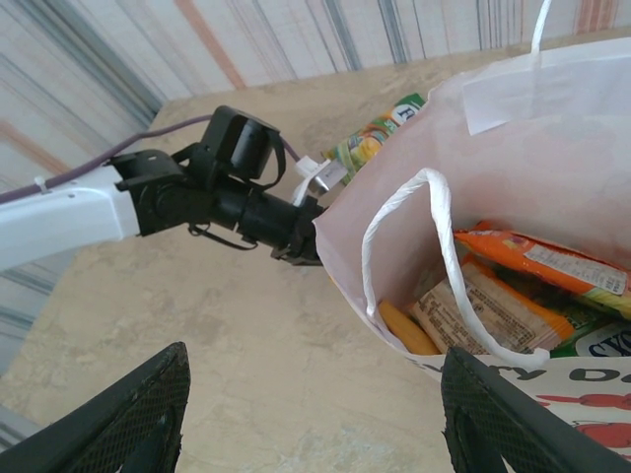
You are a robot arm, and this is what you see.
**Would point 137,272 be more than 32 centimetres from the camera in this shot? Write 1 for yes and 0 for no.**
1

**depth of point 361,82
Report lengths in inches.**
26.8 inches.

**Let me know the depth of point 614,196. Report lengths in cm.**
28.2 centimetres.

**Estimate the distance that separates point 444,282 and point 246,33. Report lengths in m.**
0.609 metres.

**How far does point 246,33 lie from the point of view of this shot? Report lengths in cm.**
70.7 centimetres.

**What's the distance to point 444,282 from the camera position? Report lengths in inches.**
12.3 inches.

